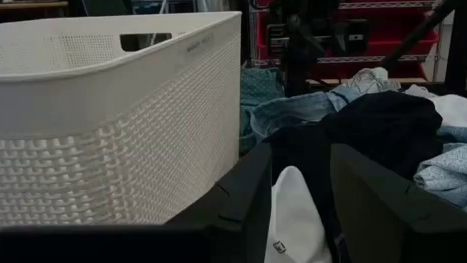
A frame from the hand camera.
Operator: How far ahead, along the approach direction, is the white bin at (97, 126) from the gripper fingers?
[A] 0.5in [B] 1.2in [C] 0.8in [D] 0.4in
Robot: [B]
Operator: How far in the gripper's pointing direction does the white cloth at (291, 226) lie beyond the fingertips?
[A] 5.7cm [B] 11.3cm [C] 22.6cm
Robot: [B]
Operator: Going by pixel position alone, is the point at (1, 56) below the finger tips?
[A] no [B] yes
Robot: [A]
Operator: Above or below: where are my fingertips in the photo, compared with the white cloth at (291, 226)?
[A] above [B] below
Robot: [A]
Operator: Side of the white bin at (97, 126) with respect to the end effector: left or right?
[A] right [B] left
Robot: [B]
